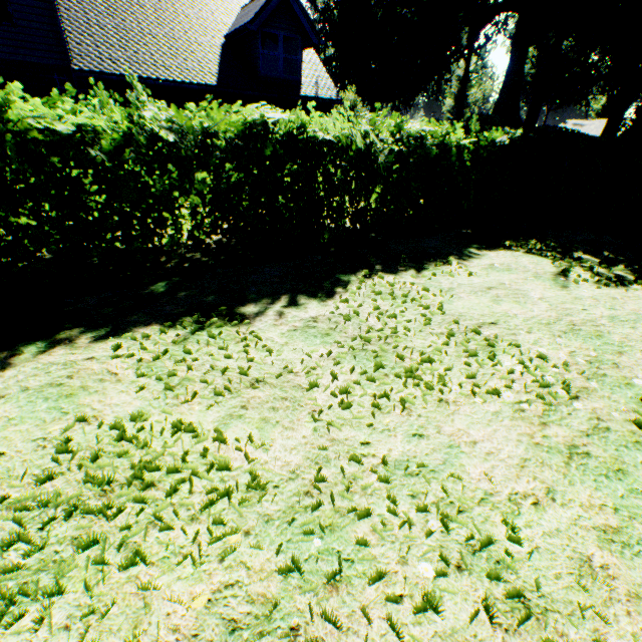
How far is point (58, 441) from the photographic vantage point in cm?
231

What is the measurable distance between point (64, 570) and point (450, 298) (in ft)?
15.5

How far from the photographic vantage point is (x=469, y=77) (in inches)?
2891

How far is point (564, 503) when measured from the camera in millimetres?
2146

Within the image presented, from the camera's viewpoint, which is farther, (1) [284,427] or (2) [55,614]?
(1) [284,427]

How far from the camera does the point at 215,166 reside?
493cm

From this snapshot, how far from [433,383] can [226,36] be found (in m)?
16.9

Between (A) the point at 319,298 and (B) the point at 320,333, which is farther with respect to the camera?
(A) the point at 319,298

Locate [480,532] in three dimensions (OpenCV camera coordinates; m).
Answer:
(0.98, 1.30, 1.97)

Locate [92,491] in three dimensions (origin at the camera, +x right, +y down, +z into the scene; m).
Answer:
(-1.45, 1.08, 2.04)

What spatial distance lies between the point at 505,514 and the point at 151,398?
9.40ft

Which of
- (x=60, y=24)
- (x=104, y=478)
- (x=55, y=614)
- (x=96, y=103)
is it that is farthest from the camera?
(x=60, y=24)

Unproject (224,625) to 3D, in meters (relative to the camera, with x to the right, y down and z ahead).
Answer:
(-0.47, 1.47, 1.55)

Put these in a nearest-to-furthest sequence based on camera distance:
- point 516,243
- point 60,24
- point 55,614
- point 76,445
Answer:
point 55,614, point 76,445, point 516,243, point 60,24

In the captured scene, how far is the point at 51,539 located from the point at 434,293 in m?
4.73

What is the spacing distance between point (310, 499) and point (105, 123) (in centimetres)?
508

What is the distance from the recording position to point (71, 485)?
206 cm

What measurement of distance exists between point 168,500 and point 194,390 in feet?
3.57

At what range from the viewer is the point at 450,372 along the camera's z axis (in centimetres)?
336

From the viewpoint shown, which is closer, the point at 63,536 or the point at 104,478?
the point at 63,536

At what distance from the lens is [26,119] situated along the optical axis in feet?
11.0

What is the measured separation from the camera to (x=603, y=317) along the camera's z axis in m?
4.35

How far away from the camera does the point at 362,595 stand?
1.71 m
